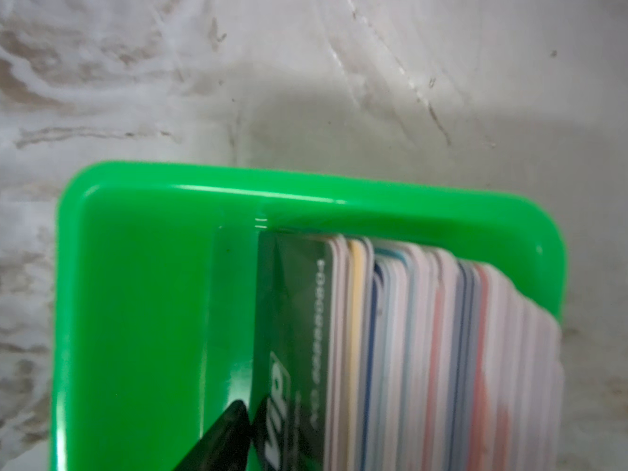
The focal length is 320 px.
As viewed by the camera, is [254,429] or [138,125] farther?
[138,125]

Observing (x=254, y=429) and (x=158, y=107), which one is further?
(x=158, y=107)

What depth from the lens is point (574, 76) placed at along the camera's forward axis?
0.082m

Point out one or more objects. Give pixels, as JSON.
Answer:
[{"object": "thin plastic credit cards", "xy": [422, 371]}]

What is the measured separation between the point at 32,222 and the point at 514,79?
16.2 cm

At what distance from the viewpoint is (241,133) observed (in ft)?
0.342

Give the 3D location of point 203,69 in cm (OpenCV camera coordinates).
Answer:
(-3.4, -5.0, 10.6)

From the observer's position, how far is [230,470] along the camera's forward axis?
8.3 centimetres

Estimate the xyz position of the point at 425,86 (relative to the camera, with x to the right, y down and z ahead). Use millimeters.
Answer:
(34, -42, 92)

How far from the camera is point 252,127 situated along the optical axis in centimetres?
10.3

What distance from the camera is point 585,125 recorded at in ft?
0.270

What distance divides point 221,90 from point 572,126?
0.353ft

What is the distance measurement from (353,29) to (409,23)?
17mm

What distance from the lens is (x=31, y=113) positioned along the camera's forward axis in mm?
119

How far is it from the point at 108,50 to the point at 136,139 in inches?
1.13

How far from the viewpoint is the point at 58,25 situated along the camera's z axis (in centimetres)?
11.6

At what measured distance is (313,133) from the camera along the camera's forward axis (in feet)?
0.326
